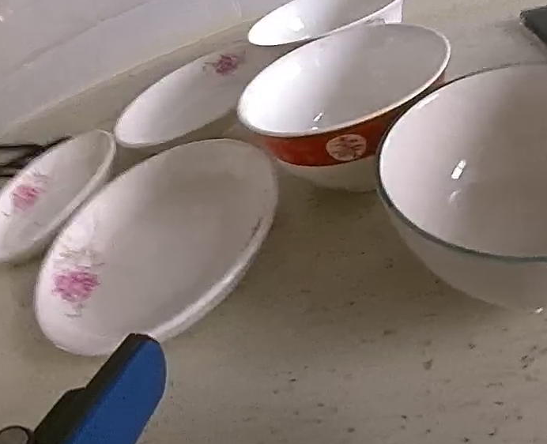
In this picture, how far from the camera is point <18, 382>? (in cm) Leave out the unit.
=> 25.6
In this picture, how far from the camera is point <39, 227>? (in cm) Leave out the unit.
=> 38.5
In this picture, how far from the camera is point <499, 430>? (in cm) Leave out the unit.
=> 14.1
In this picture, how far from the camera is point <536, 107>? (in cm) Leave out the unit.
=> 18.9
In this picture, how far from the camera is point <223, 317>? (in cm) Leave out the unit.
=> 23.1
In this picture, how far from the camera is point <245, 95>? (in cm) Leave out the unit.
=> 26.3
